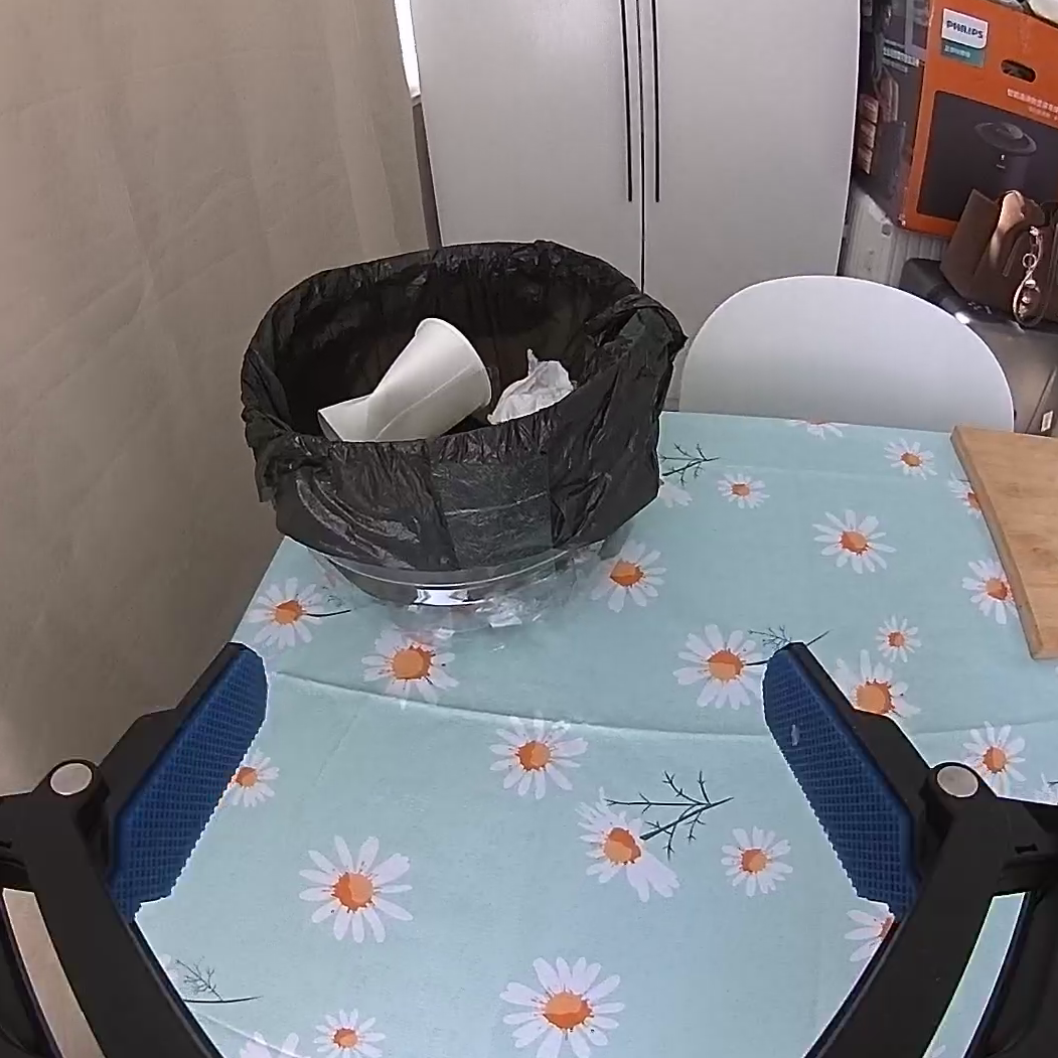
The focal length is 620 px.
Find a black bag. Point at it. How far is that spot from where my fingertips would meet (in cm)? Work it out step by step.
Where the fingertips would meet: pixel (511, 637), depth ≈ 13.1 cm
Black bag: pixel (482, 494), depth ≈ 27.3 cm
Ahead = object depth - fingertip depth = 27.3 - 13.1 = 14.2 cm
Right of the fingertips ≈ -1.3 cm
Down from the fingertips ≈ -2.6 cm
Total distance = sqrt(ahead^2 + right^2 + down^2) = sqrt(14.2^2 + (-1.3)^2 + (-2.6)^2) = 14.5 cm
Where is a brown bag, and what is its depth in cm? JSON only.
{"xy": [1014, 258], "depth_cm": 77.9}
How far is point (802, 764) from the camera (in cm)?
9.1
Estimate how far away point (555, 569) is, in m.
0.336
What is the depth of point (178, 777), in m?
0.073
